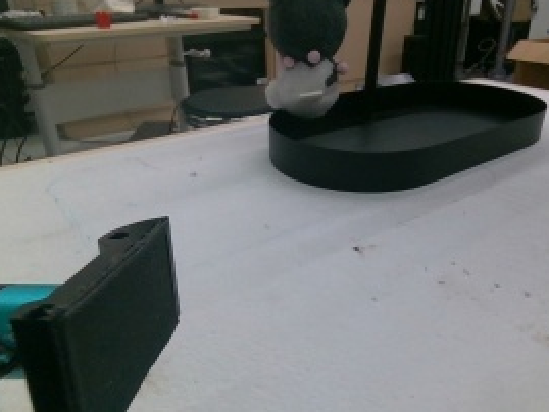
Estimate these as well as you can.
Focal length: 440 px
The point at (466, 382) — depth? I need it in inches. Answer in a sentence. -> The distance from the camera to the point at (466, 382) is 6.1 in.
Check whether the distance from the camera to the point at (358, 70) exceeds 90 in. Answer yes or no. -> Yes
Camera-to-point at (231, 64) range? I need it in inches. Answer in a sentence. -> The point at (231, 64) appears at a camera distance of 113.2 in.
Determine the distance from the point at (466, 382) to the point at (417, 182). I need it in inches. Answer in a sentence. -> A straight line from the point at (466, 382) to the point at (417, 182) would be 6.9 in long.
Which of the point at (441, 225) and the point at (19, 103) is at the greater distance from the camera? Answer in a sentence. -> From the camera's viewpoint, the farther of the point at (441, 225) and the point at (19, 103) is the point at (19, 103).
camera to the point at (466, 186) distance pls
I need it in inches. Answer in a sentence. -> The distance between the lens and the point at (466, 186) is 12.3 in.
